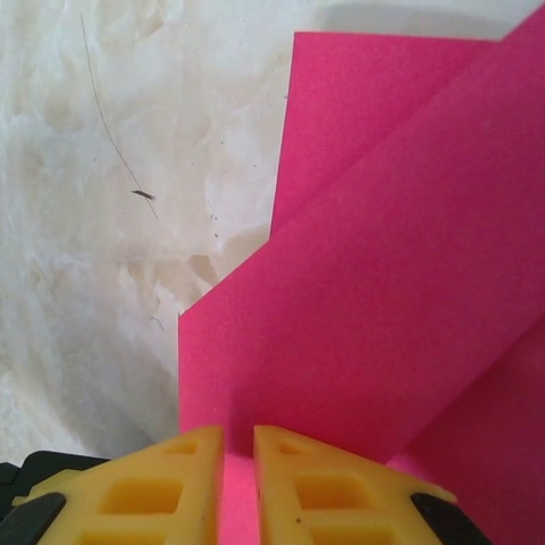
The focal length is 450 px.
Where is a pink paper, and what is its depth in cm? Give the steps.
Position in the image: (443, 226)
Opposite edges: (348, 173), (505, 348)
Size in pixels = sqrt((505 - 348)^2 + (348 - 173)^2) = 235 px
Real size: about 3.8 cm
Depth = focal length * real size / size in pixels = 450 * 3.8 / 235 = 7.3 cm
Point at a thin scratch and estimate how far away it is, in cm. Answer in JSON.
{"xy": [119, 153], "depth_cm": 14.7}
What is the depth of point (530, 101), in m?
0.063
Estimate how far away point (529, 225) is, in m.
0.065
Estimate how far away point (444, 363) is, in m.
0.073
